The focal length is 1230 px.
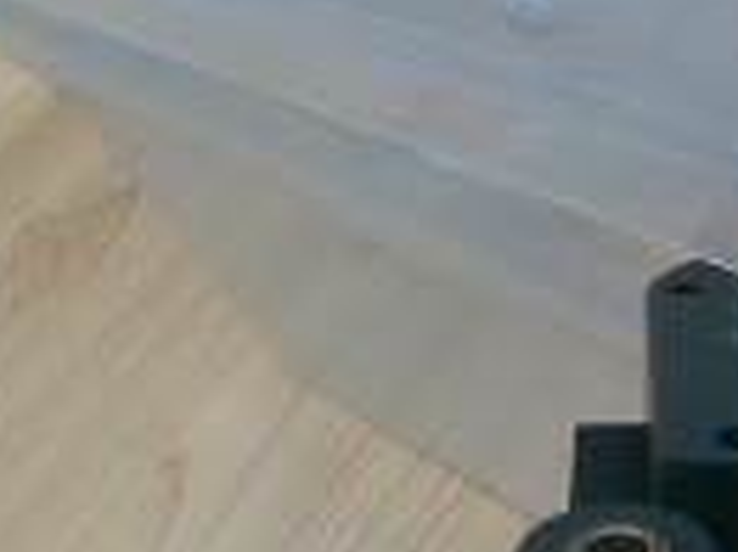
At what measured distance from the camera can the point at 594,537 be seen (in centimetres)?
7.7

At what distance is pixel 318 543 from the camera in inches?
8.93

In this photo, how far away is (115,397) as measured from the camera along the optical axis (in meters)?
0.264

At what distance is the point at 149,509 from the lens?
0.801ft

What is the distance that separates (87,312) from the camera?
282 mm

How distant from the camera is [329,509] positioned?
230 millimetres

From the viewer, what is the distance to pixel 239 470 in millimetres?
243

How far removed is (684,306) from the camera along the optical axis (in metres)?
0.111
